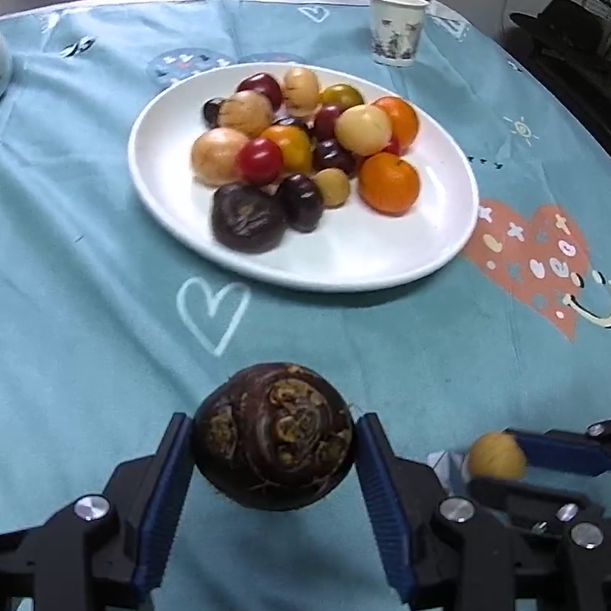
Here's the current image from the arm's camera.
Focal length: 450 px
With a horizontal ruler's zero at the left edge of the photo, which has the larger reading, the dark purple passion fruit at pixel (273, 423) or the paper cup at pixel (393, 29)?
(A) the dark purple passion fruit
(B) the paper cup
Answer:
(B)
If a spotlight sweeping sideways lit the dark purple passion fruit at pixel (273, 423) first and then the paper cup at pixel (393, 29), which way was it moving, left or right?
(A) right
(B) left
Answer:
(A)
